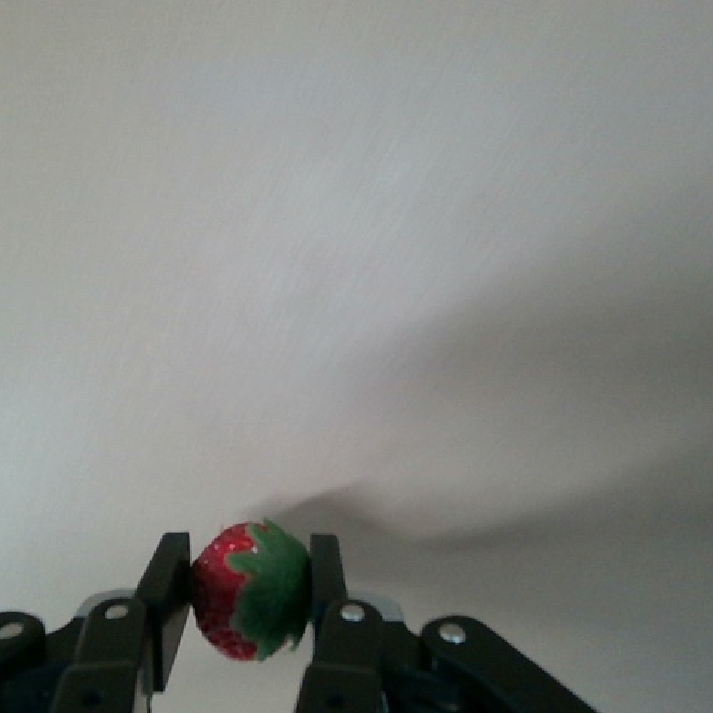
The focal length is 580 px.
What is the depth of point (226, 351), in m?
0.18
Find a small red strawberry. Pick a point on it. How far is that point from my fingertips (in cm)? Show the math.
Where the fingertips would meet: at (252, 568), depth ≈ 16.4 cm
Small red strawberry: at (251, 572), depth ≈ 13.5 cm
Forward = object depth − fingertip depth = 13.5 − 16.4 = -2.9 cm
Right of the fingertips ≈ 0.2 cm
Down from the fingertips ≈ -1.0 cm
Distance = √(forward² + right² + down²) = √((-2.9)² + 0.2² + (-1.0)²) = 3.1 cm
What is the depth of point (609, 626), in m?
0.15
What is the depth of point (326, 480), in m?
0.17
